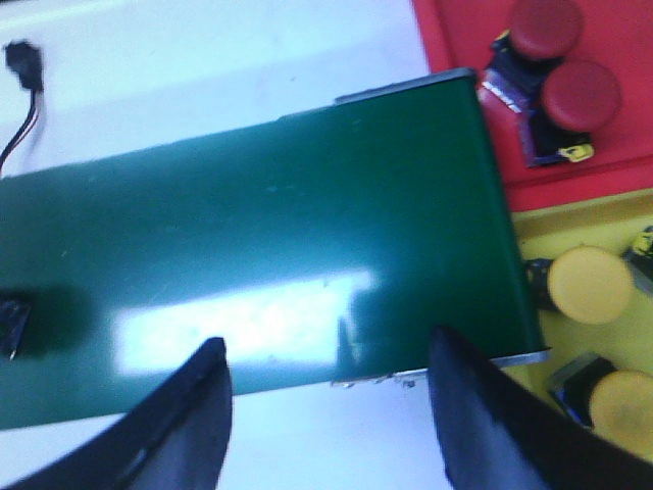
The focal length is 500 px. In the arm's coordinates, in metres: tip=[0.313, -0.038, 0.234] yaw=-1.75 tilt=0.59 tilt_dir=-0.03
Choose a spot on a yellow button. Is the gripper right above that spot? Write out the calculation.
Yellow button: pixel (590, 280)
Where the gripper would land: (364, 357)
Gap right in the picture ≈ 0.110 m
Gap up in the picture ≈ 0.035 m
Picture right, in the arm's axes = (cos(yaw), sin(yaw)) = (cos(-1.75), sin(-1.75)) = (-0.178, -0.984)
Picture up, in the arm's axes = (-sin(yaw), cos(yaw)) = (0.984, -0.178)
Move = gap right × picture right + gap up × picture up = 0.110 × (-0.178, -0.984) + 0.035 × (0.984, -0.178) = (0.015, -0.114) m
New position = tip + move = (0.313, -0.038) + (0.015, -0.114) = (0.328, -0.152) m
Length of the move = √(0.015² + (-0.114)²) = 0.115 m
Lined up (within 0.02 m)? 0.115 ≥ 0.02, so no
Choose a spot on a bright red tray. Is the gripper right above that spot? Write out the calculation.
Bright red tray: pixel (459, 30)
Where the gripper would land: (364, 357)
Gap right in the picture ≈ 0.070 m
Gap up in the picture ≈ 0.217 m
Picture right, in the arm's axes = (cos(yaw), sin(yaw)) = (cos(-1.75), sin(-1.75)) = (-0.178, -0.984)
Picture up, in the arm's axes = (-sin(yaw), cos(yaw)) = (0.984, -0.178)
Move = gap right × picture right + gap up × picture up = 0.070 × (-0.178, -0.984) + 0.217 × (0.984, -0.178) = (0.201, -0.108) m
New position = tip + move = (0.313, -0.038) + (0.201, -0.108) = (0.514, -0.146) m
Length of the move = √(0.201² + (-0.108)²) = 0.228 m
Lined up (within 0.02 m)? 0.228 ≥ 0.02, so no
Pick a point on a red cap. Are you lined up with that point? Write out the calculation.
Red cap: pixel (545, 28)
Where the gripper would land: (364, 357)
Gap right in the picture ≈ 0.101 m
Gap up in the picture ≈ 0.167 m
Picture right, in the arm's axes = (cos(yaw), sin(yaw)) = (cos(-1.75), sin(-1.75)) = (-0.178, -0.984)
Picture up, in the arm's axes = (-sin(yaw), cos(yaw)) = (0.984, -0.178)
Move = gap right × picture right + gap up × picture up = 0.101 × (-0.178, -0.984) + 0.167 × (0.984, -0.178) = (0.146, -0.129) m
New position = tip + move = (0.313, -0.038) + (0.146, -0.129) = (0.459, -0.167) m
Length of the move = √(0.146² + (-0.129)²) = 0.195 m
Lined up (within 0.02 m)? 0.195 ≥ 0.02, so no
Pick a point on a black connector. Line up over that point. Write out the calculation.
Black connector: pixel (21, 55)
Where the gripper would land: (364, 357)
Gap right in the picture ≈ -0.247 m
Gap up in the picture ≈ 0.220 m
Picture right, in the arm's axes = (cos(yaw), sin(yaw)) = (cos(-1.75), sin(-1.75)) = (-0.178, -0.984)
Picture up, in the arm's axes = (-sin(yaw), cos(yaw)) = (0.984, -0.178)
Move = gap right × picture right + gap up × picture up = -0.247 × (-0.178, -0.984) + 0.220 × (0.984, -0.178) = (0.260, 0.204) m
New position = tip + move = (0.313, -0.038) + (0.260, 0.204) = (0.573, 0.166) m
Length of the move = √(0.260² + 0.204²) = 0.330 m
Lined up before moving (within 0.02 m)? 0.330 ≥ 0.02, so no
